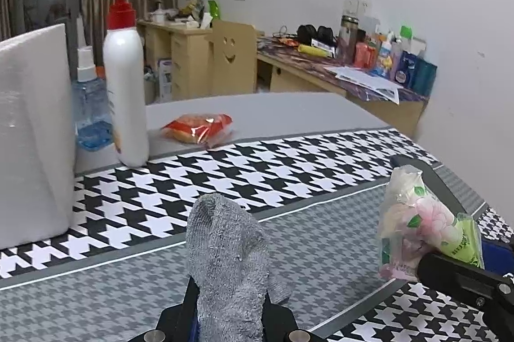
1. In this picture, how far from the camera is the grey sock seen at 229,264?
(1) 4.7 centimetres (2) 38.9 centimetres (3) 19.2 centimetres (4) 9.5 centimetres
(4) 9.5 centimetres
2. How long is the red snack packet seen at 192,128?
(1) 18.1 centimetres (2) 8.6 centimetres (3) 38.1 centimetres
(2) 8.6 centimetres
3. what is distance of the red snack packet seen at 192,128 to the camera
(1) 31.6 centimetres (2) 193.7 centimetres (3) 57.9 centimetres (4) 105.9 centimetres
(1) 31.6 centimetres
